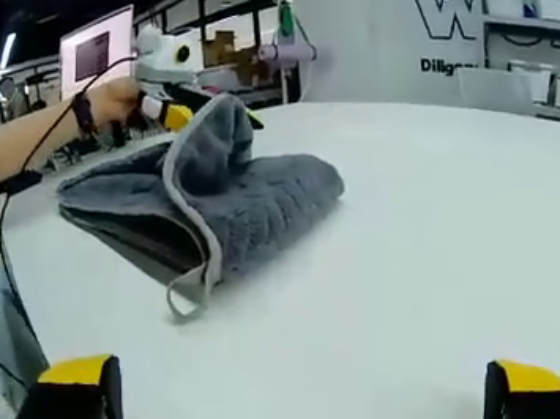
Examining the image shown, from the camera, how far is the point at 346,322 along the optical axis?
0.175 meters

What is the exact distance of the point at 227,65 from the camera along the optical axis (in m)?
2.849

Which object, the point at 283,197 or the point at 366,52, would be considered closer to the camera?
the point at 283,197

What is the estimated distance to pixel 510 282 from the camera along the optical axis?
0.177m

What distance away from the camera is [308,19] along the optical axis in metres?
2.716

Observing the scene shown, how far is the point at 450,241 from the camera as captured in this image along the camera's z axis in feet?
0.776

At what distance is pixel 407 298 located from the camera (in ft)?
0.609

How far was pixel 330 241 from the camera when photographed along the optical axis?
26.1 cm

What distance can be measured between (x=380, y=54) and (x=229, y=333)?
9.480 ft

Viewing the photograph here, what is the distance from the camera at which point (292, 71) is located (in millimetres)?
2799

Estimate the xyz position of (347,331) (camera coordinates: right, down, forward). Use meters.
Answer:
(0.036, 0.066, 0.168)

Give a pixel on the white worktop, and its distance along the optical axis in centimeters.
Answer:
(461, 289), 18.3 centimeters

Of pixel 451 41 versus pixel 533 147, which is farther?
pixel 451 41

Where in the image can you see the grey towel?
(201, 197)

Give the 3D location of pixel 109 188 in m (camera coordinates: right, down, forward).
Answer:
(-0.198, -0.024, 0.350)

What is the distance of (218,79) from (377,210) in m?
2.871

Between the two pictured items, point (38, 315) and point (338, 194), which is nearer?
point (38, 315)

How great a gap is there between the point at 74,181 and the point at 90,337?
0.290m

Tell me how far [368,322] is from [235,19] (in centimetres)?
453.6
